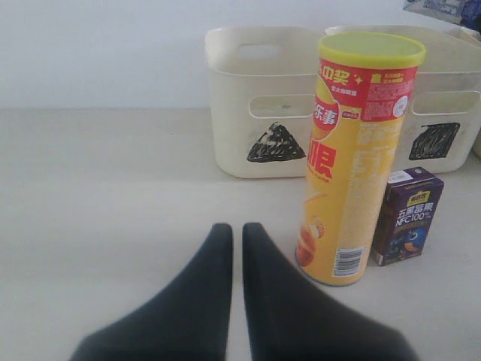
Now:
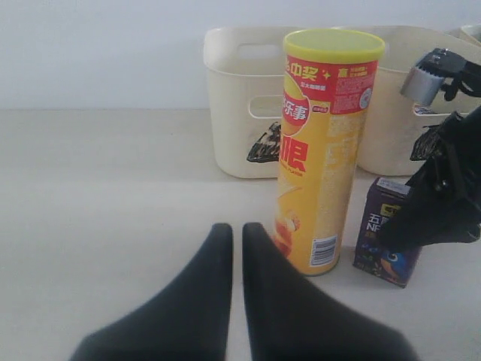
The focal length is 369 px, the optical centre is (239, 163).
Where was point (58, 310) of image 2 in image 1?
[59, 310]
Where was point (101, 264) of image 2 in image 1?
[101, 264]
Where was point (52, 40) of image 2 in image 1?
[52, 40]
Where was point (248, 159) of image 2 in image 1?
[248, 158]
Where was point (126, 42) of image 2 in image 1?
[126, 42]
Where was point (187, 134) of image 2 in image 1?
[187, 135]
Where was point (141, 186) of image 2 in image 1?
[142, 186]
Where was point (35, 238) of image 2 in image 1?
[36, 238]
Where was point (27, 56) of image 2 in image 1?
[27, 56]
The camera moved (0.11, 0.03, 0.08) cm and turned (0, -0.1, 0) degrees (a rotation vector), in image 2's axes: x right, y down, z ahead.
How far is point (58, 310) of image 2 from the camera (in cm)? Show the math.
Same point in image 1: (59, 310)
Lens distortion: small
Corrected for the turn = (59, 310) rotated by (0, 0.1, 0) degrees = (60, 310)
Disparity in x = 60 - 58 = 2 px, too small to triangulate
Depth ~ 31.4 cm
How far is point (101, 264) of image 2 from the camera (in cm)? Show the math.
Same point in image 1: (101, 264)
Lens distortion: small
Corrected for the turn = (101, 264) rotated by (0, 0.1, 0) degrees = (102, 264)
Disparity in x = 102 - 101 = 1 px, too small to triangulate
Depth ~ 35.8 cm
